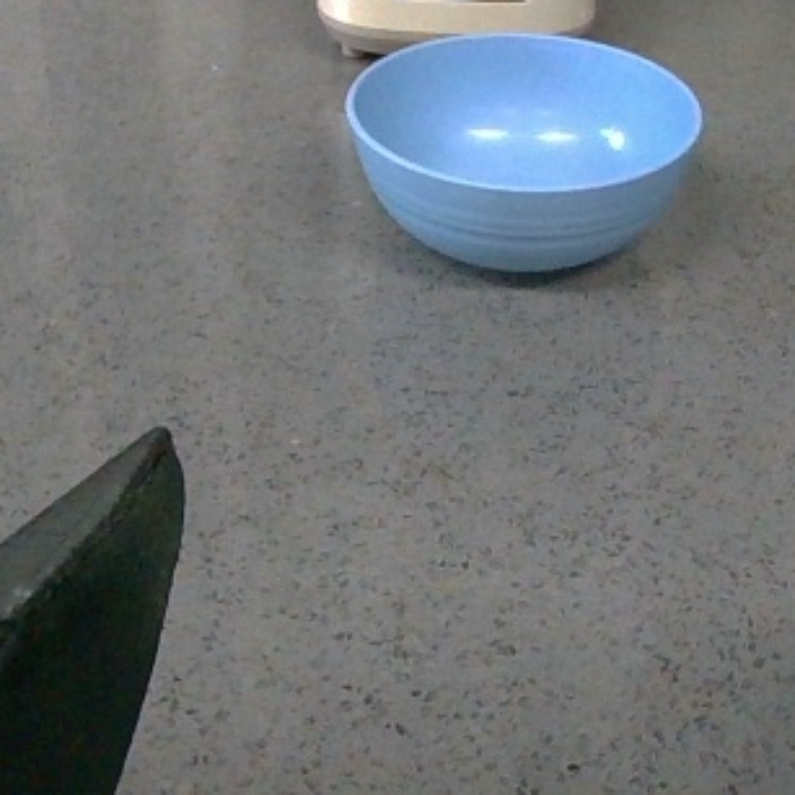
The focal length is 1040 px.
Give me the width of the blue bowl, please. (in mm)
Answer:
roughly 117 mm
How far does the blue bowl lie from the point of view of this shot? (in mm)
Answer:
454 mm from the camera.
